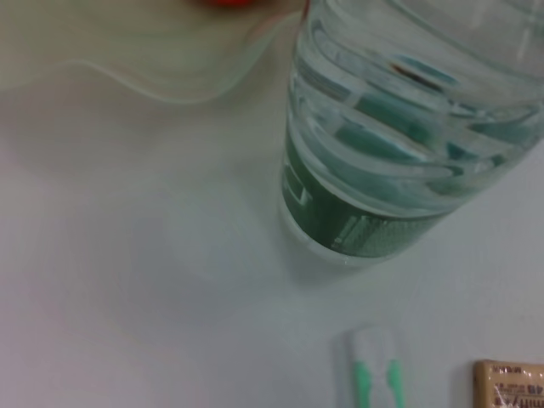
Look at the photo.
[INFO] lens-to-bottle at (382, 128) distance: 0.104 m
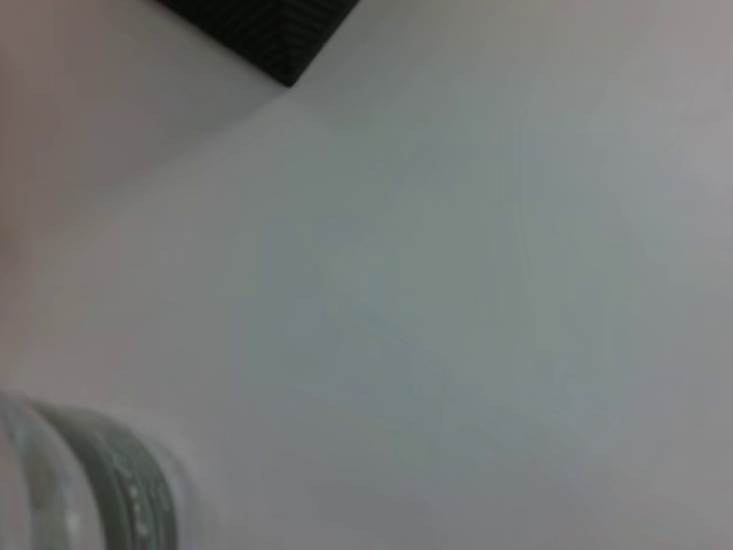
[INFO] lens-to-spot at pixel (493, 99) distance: 0.221 m
